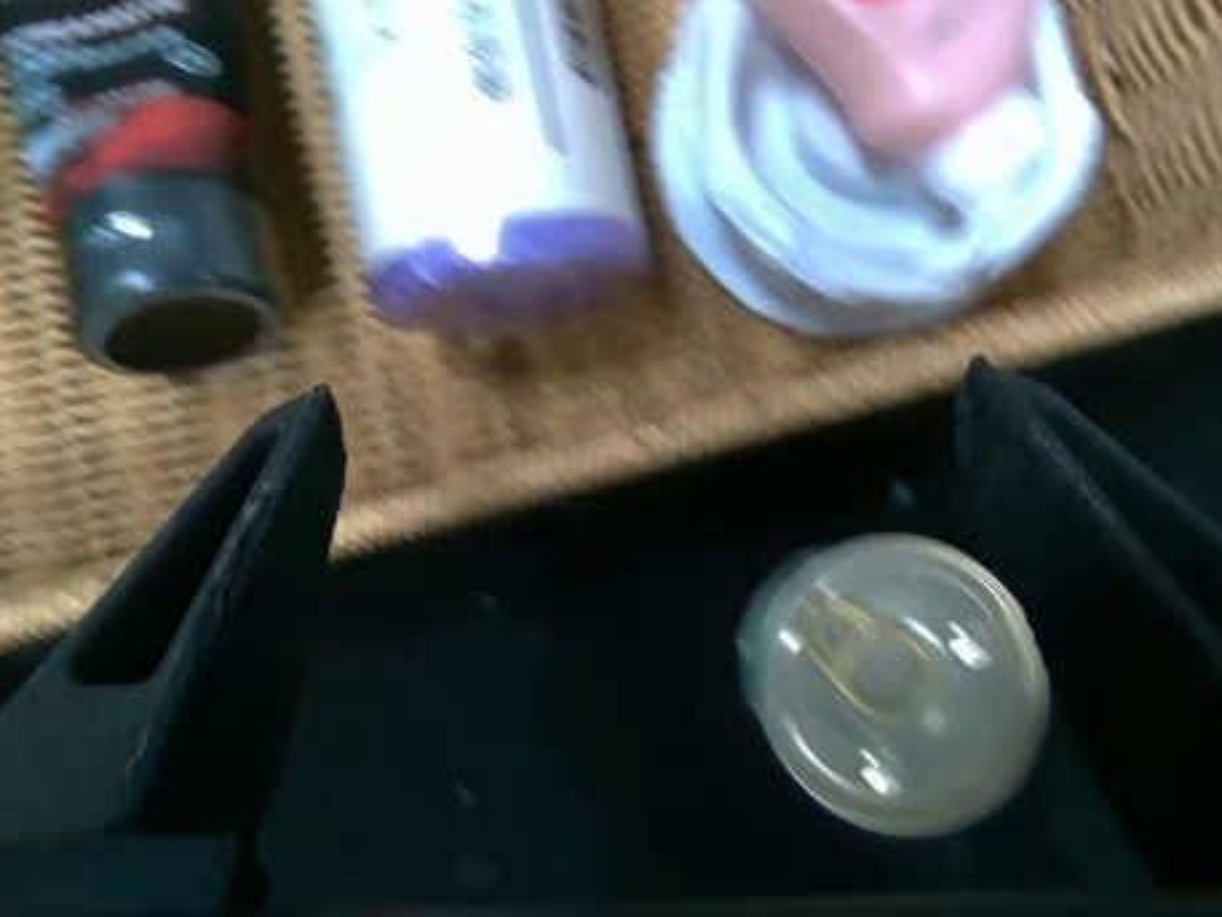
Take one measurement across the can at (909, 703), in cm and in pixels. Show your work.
True size ≈ 6.9 cm
Edge pixels: (827, 549), (974, 825)
Size in pixels = sqrt((974 - 827)^2 + (825 - 549)^2) = 313 px
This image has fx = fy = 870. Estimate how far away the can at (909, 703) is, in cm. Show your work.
Distance from the camera = focal length * true size / size in pixels = 870 * 6.9 / 313 = 19.2 cm
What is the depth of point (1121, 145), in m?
0.225
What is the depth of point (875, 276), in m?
0.200
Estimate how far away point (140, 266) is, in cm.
18.4
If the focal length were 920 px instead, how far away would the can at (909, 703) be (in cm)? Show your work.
Distance from the camera = focal length * true size / size in pixels = 920 * 6.9 / 313 = 20.3 cm
